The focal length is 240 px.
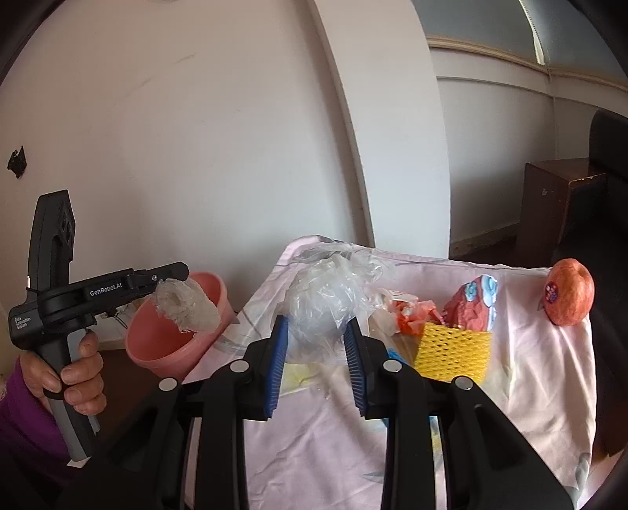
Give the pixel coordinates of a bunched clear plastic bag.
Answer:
[326, 302]

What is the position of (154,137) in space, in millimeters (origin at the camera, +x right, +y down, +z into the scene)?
(-504, -380, 565)

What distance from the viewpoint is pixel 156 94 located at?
1.602ft

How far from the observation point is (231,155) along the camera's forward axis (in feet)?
2.105

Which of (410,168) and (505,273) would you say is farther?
(410,168)

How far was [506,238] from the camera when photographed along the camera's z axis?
1011mm

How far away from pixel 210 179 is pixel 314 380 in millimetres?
658

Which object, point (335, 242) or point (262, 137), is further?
point (262, 137)

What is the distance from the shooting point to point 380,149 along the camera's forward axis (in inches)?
22.39

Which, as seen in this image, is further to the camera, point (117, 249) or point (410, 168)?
point (117, 249)

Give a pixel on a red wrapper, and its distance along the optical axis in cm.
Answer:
(475, 306), 21.7 cm

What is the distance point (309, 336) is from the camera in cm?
12.4

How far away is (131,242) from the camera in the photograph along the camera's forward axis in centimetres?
73.9

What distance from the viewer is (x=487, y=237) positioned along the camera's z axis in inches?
39.58

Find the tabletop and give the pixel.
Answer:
[549,392]

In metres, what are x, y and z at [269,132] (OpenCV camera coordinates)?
(-0.133, -0.364, 0.620)

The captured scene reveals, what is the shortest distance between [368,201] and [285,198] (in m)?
0.258

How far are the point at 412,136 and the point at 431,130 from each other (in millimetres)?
63

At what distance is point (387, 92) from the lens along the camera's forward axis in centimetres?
48.7

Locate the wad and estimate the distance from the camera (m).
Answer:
[185,306], 0.171 m

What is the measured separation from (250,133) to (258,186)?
0.166m
